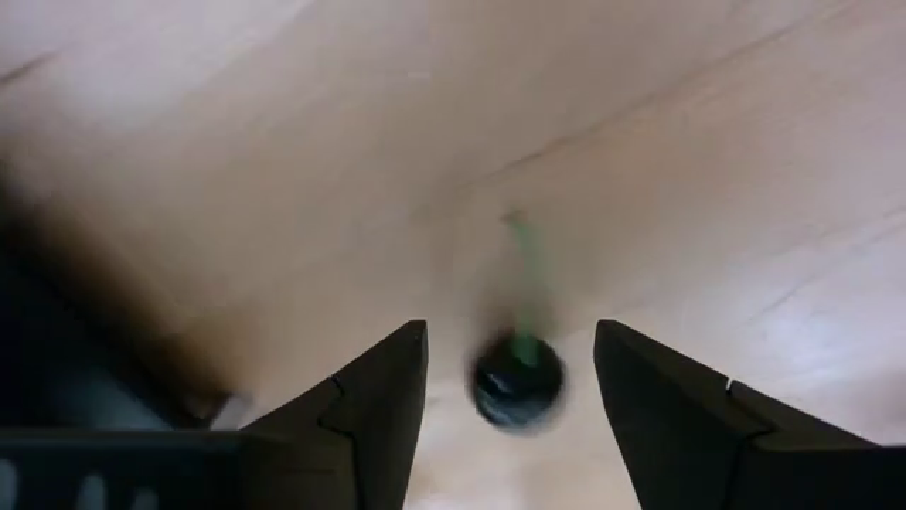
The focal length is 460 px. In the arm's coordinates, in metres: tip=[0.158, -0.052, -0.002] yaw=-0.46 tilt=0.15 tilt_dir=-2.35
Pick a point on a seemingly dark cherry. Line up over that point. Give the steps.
Seemingly dark cherry: pixel (517, 381)
Going straight down, the gripper lands at: (498, 315)
Offset right in the picture ≈ 0.005 m
Offset up in the picture ≈ -0.015 m
Picture right, in the arm's axes = (cos(yaw), sin(yaw)) = (cos(-0.46), sin(-0.46)) = (0.896, -0.444)
Picture up, in the arm's axes = (-sin(yaw), cos(yaw)) = (0.444, 0.896)
Move = offset right × picture right + offset up × picture up = 0.005 × (0.896, -0.444) + (-0.015) × (0.444, 0.896) = (-0.002, -0.016) m
New position = tip + move = (0.158, -0.052) + (-0.002, -0.016) = (0.156, -0.068) m
Length of the move = √((-0.002)² + (-0.016)²) = 0.016 m
Lined up already (within 0.02 m)? 0.016 < 0.02, so yes
